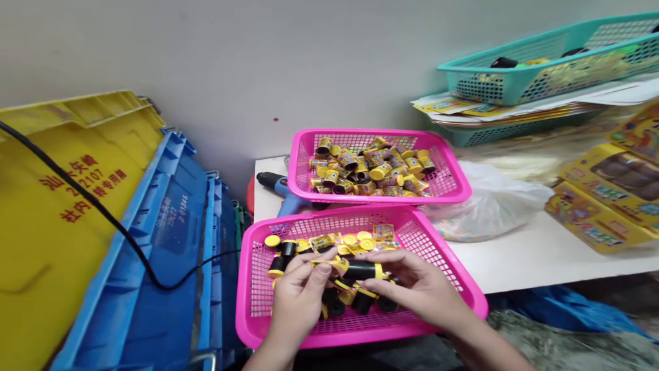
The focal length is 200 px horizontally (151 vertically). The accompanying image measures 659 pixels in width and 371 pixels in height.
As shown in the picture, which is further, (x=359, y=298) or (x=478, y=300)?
(x=359, y=298)

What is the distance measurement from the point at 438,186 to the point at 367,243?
234 mm

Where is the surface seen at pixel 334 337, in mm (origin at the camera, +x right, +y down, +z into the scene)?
(7, 278, 260)

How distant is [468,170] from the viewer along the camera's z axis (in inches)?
19.15

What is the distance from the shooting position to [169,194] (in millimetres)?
415

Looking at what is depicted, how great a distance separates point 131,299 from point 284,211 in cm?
33.8

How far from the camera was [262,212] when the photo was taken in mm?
582

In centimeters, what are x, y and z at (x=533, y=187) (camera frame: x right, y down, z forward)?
(36.1, 0.7, 41.3)

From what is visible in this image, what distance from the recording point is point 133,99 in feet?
1.260

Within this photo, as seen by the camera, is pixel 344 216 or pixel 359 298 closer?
pixel 359 298

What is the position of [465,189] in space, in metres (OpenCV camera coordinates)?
(0.261, 0.012, 0.432)

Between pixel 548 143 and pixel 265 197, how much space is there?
0.681 m

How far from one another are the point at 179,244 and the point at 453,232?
573 millimetres

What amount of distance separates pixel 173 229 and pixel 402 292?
1.426 feet

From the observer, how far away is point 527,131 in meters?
0.549

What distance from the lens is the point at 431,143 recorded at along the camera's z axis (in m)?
0.540

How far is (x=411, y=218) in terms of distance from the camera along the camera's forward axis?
1.402 ft

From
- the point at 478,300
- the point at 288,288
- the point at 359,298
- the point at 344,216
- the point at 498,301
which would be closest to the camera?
the point at 288,288

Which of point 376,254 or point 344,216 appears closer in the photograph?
point 376,254

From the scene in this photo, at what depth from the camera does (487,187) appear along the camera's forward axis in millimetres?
431

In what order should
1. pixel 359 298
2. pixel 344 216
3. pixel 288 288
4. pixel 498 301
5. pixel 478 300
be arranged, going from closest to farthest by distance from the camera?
pixel 288 288
pixel 478 300
pixel 359 298
pixel 344 216
pixel 498 301

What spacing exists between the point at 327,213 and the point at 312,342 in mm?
268

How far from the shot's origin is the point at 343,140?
0.542 meters
